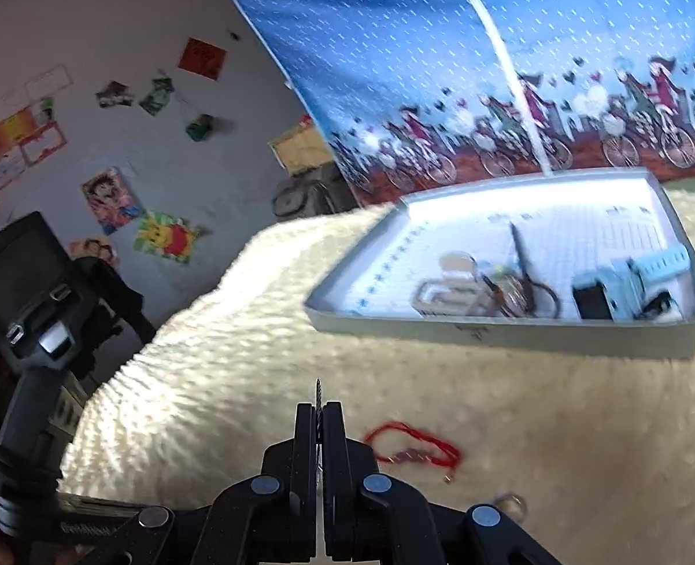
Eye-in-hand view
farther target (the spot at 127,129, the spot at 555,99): the spot at 127,129
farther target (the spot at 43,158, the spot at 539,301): the spot at 43,158
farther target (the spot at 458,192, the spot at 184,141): the spot at 184,141
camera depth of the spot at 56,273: 98.2 centimeters
